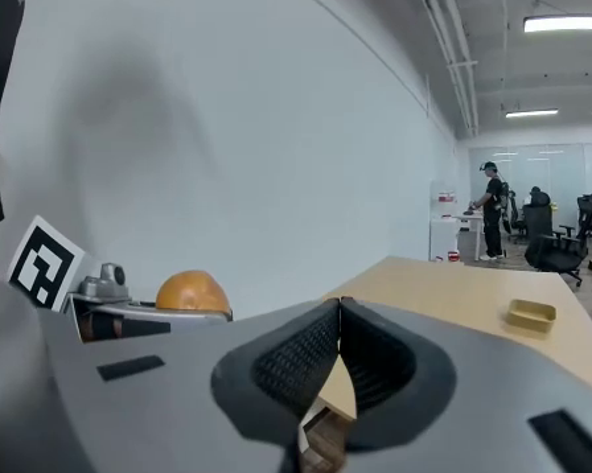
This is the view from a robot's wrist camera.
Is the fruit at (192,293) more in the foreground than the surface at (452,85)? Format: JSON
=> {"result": true}
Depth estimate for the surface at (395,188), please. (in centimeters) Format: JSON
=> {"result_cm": 121.0}
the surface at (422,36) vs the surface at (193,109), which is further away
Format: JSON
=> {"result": "surface at (422,36)"}
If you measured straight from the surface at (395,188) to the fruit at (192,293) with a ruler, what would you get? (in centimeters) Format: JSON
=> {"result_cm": 134.5}
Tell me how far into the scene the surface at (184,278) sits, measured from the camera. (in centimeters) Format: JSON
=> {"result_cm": 16.4}
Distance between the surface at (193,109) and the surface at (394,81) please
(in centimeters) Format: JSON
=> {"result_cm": 145.0}
